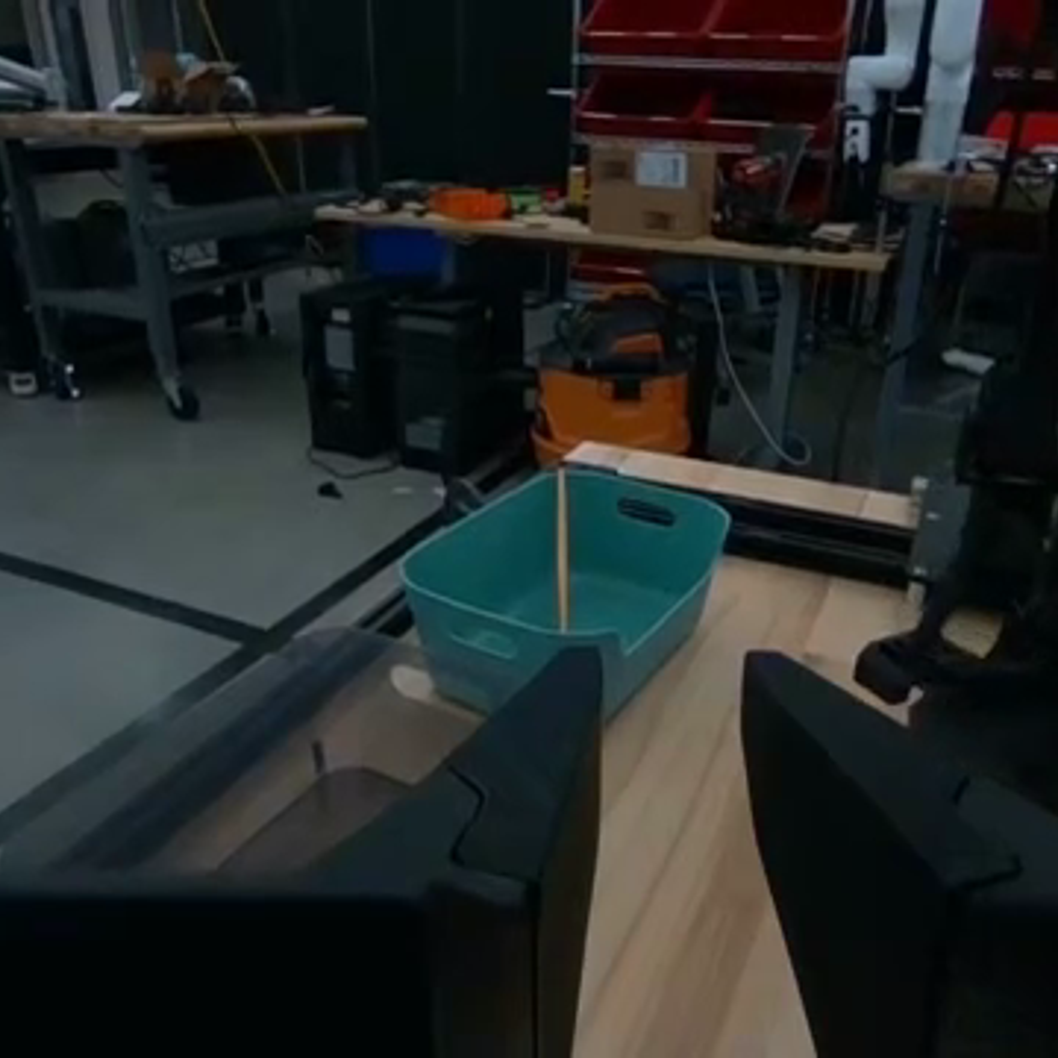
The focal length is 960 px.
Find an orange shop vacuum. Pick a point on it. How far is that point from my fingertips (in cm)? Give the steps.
Where the fingertips would meet: at (688, 704), depth ≈ 11.0 cm
Orange shop vacuum: at (615, 365), depth ≈ 277.2 cm
Forward = object depth - fingertip depth = 277.2 - 11.0 = 266.2 cm
Right of the fingertips ≈ 3.6 cm
Down from the fingertips ≈ -51.9 cm
Straight-line distance = sqrt(forward^2 + right^2 + down^2) = sqrt(266.2^2 + 3.6^2 + (-51.9)^2) = 271.2 cm
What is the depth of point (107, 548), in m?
2.566
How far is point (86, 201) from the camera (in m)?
3.632
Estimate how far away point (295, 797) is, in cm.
48.0
